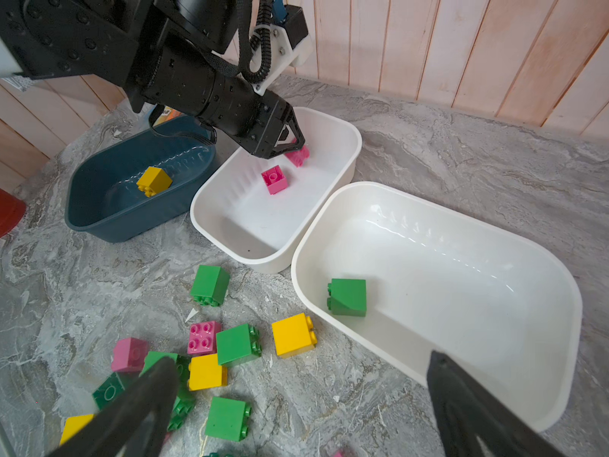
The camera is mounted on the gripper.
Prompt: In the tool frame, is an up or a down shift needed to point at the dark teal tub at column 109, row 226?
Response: down

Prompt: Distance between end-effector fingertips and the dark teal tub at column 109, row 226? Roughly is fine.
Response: 39 cm

